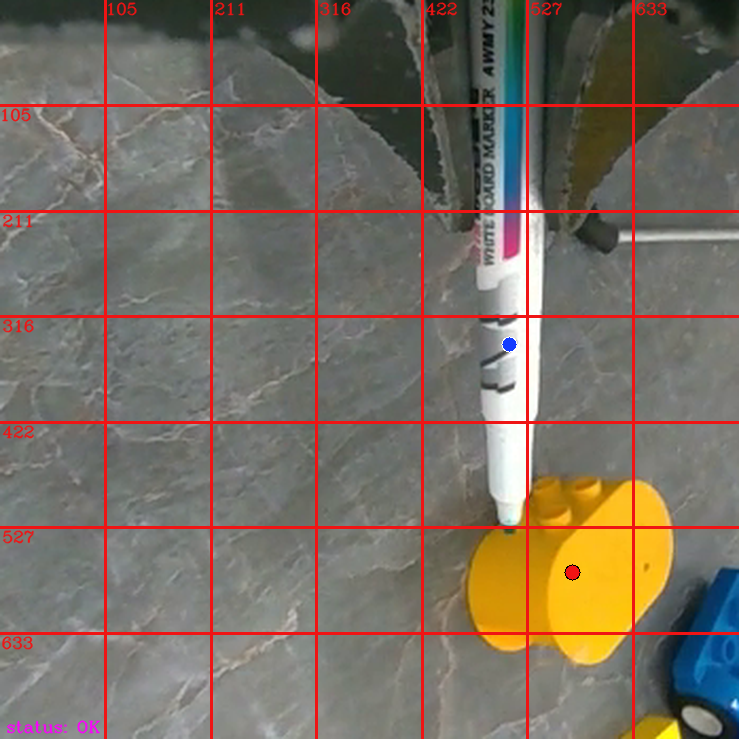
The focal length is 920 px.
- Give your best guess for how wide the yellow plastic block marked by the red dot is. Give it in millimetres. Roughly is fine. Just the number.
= 63
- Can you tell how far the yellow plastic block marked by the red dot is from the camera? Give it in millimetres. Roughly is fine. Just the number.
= 254
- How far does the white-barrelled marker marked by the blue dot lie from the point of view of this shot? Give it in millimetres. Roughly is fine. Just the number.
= 147
